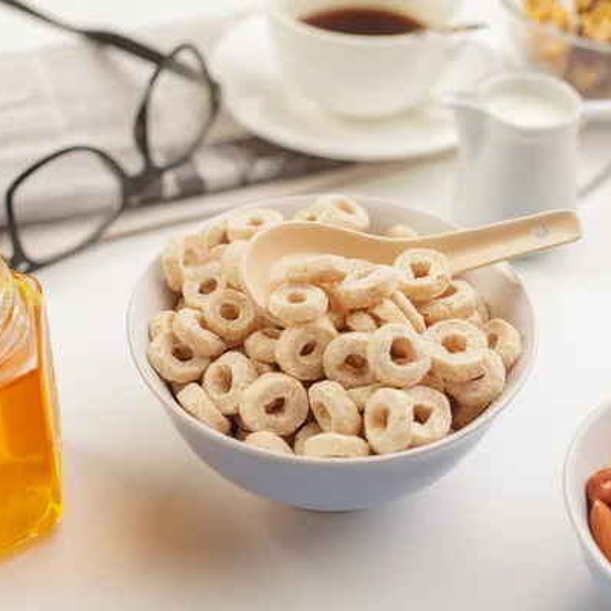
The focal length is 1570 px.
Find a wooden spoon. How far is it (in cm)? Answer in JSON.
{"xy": [387, 249], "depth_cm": 57.3}
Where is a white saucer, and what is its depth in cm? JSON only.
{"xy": [307, 119], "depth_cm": 72.5}
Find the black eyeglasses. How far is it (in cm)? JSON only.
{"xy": [100, 179], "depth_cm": 68.3}
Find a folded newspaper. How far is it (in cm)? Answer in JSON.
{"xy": [96, 115], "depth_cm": 72.9}
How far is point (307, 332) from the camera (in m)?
0.528
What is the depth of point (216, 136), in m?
0.724
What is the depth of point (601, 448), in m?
0.531
